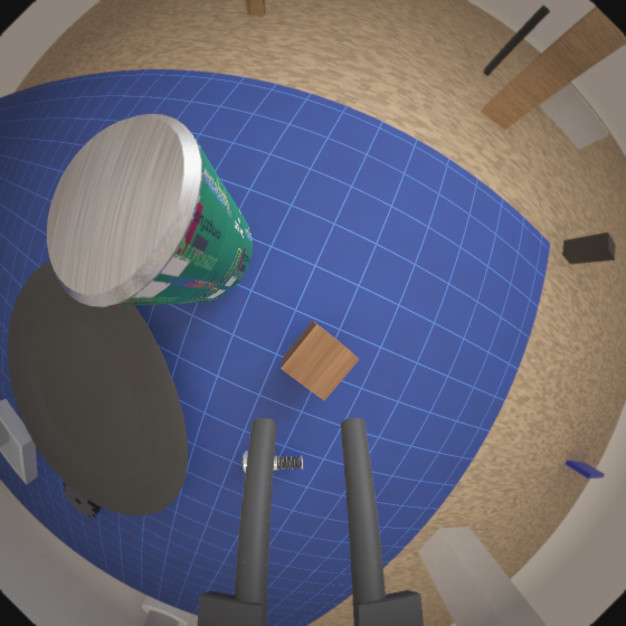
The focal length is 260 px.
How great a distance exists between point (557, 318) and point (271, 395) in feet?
6.455

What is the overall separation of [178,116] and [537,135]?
2.435 metres

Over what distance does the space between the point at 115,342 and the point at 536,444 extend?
233.1cm

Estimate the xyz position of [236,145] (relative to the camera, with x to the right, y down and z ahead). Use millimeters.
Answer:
(-59, -130, 167)

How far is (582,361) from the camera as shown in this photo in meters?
1.258

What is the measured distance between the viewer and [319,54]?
1015 mm

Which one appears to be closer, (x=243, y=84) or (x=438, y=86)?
(x=243, y=84)

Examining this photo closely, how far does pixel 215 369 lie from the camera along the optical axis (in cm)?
17.5

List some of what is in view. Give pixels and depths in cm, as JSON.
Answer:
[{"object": "bolt", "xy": [280, 462], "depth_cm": 16.9}, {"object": "plate", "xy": [96, 398], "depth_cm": 16.5}, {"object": "cube", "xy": [318, 361], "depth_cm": 14.7}, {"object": "can", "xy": [145, 220], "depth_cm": 6.2}]

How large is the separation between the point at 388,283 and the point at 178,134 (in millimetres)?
157

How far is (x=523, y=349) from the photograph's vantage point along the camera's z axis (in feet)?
0.633

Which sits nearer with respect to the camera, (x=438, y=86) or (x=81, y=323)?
(x=81, y=323)

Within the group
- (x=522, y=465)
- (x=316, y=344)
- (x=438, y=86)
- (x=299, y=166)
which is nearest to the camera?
(x=316, y=344)

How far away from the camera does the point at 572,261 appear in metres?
1.142

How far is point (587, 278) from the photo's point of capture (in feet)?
4.016

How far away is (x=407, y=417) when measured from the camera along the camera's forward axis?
18.7cm

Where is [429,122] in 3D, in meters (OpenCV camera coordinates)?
(0.657, -1.072, 1.082)

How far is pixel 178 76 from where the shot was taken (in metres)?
0.157
